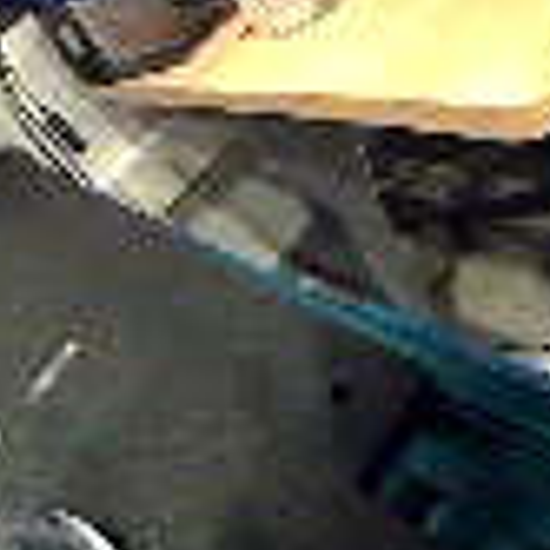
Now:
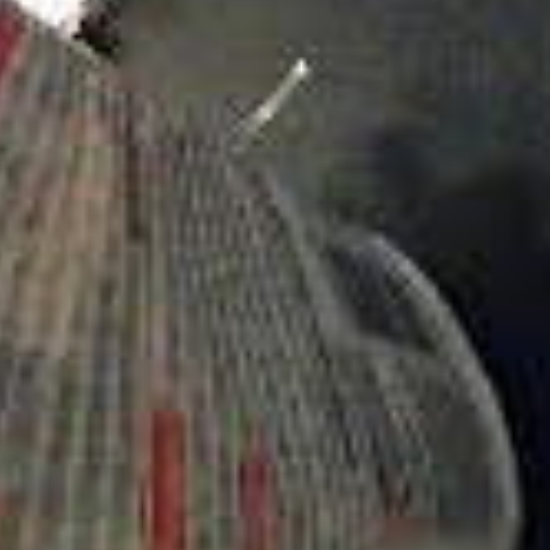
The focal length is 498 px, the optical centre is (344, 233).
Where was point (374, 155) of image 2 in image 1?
[103, 448]
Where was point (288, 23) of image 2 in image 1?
[73, 287]
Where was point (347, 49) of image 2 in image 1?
[104, 334]
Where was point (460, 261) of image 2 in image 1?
out of view
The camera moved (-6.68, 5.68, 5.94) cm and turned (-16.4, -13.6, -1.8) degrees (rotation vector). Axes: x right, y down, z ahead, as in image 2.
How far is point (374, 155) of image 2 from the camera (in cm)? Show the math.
Match in image 1: (103, 448)
Lens distortion: too large to triangulate
Depth: about 17.3 cm
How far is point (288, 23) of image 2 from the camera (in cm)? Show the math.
Match in image 1: (73, 287)
Lens distortion: too large to triangulate
Depth: about 26.1 cm
